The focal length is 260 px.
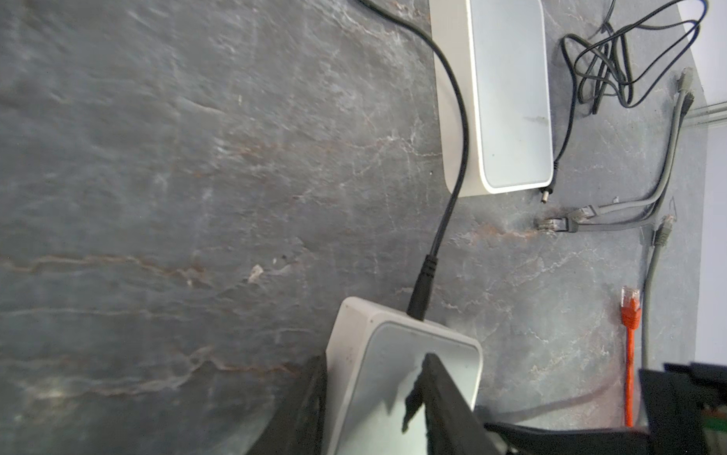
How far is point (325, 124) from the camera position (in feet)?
0.348

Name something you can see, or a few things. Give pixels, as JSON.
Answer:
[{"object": "black power lead", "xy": [421, 291]}]

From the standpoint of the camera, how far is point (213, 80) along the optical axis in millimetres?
86

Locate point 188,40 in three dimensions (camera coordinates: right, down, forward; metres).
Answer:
(-0.055, -0.055, 0.083)

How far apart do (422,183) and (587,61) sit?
0.751ft

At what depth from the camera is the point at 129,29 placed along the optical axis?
76 mm

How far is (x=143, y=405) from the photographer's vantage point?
7.9 cm

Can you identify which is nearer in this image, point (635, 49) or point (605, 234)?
point (605, 234)

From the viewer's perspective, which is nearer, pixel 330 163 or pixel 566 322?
pixel 330 163

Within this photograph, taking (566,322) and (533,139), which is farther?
(566,322)

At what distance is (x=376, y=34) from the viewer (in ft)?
0.384

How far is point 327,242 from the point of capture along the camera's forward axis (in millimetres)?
107

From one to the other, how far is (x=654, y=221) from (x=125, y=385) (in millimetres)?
518

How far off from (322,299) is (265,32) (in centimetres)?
9.5

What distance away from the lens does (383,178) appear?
120mm

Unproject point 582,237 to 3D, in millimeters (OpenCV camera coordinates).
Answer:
(191, 8, 225)

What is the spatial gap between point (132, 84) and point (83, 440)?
3.64 inches

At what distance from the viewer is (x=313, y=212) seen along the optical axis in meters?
0.104
